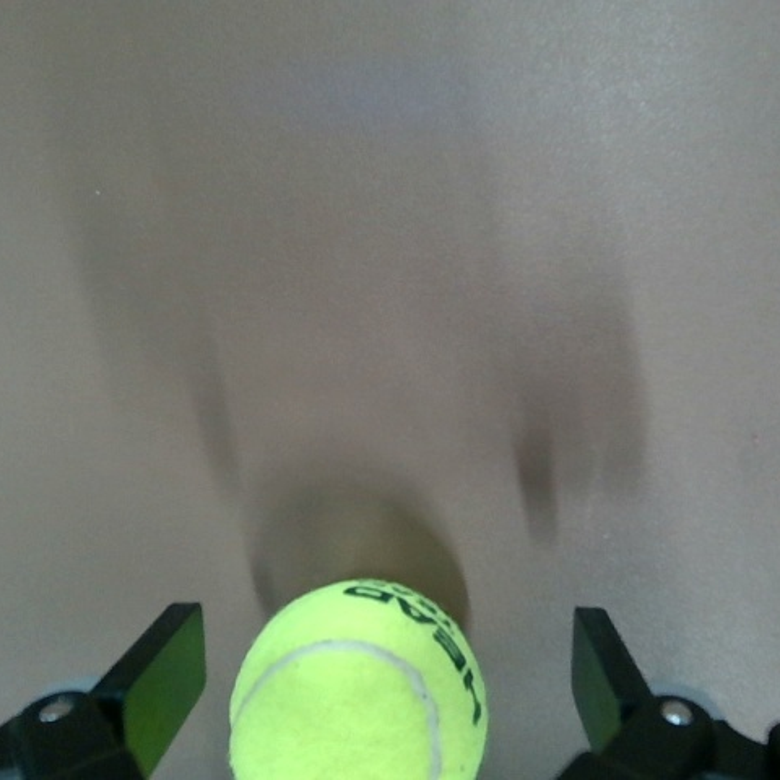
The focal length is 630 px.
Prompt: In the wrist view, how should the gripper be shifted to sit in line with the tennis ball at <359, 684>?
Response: 0.6 cm to the left; 0.1 cm down

